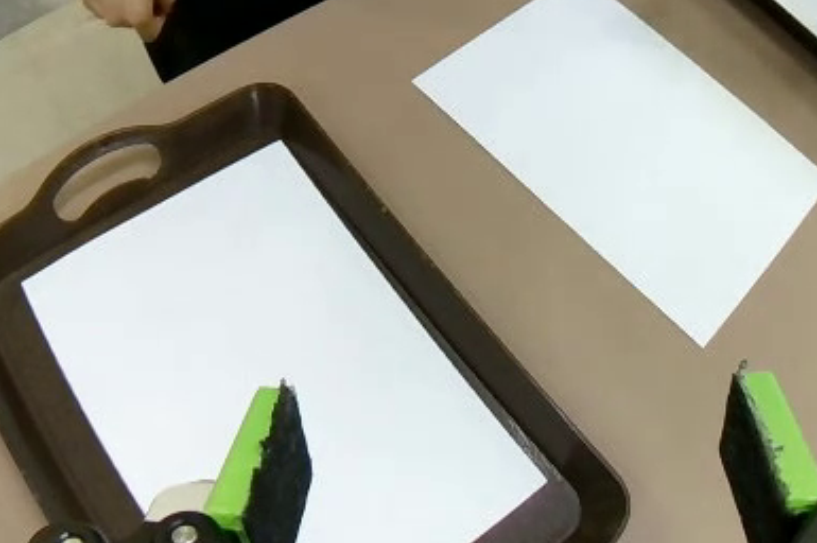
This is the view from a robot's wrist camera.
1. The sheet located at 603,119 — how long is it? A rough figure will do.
295 millimetres
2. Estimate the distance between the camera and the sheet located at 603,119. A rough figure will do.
605 millimetres
